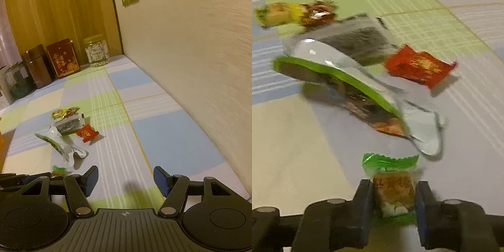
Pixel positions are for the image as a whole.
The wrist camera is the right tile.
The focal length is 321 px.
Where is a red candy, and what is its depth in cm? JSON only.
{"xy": [419, 65], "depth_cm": 23.2}
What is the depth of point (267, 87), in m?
0.220
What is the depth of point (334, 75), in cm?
18.7
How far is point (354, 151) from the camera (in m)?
0.194
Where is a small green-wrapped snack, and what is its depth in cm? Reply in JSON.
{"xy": [392, 187], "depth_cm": 15.1}
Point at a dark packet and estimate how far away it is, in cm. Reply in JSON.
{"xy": [357, 37], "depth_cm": 23.9}
